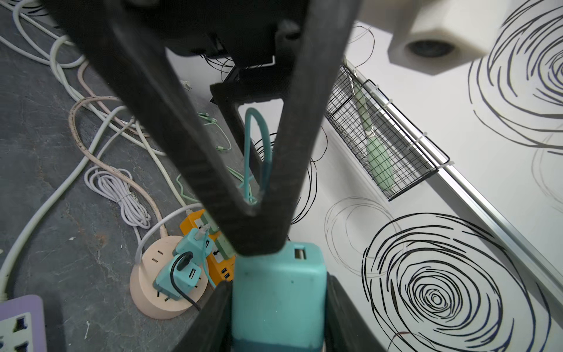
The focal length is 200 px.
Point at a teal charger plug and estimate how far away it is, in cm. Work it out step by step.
Pixel: (280, 281)
Endpoints: (232, 296), (325, 296)
Size in pixels = 325 − 232 = 93 px
Real size ≈ 3.8 cm
Distance from the camera = focal length × real size / size in pixels = 200 × 3.8 / 93 = 8.2 cm
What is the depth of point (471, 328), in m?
0.410
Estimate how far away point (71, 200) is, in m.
0.268
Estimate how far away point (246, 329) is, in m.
0.080
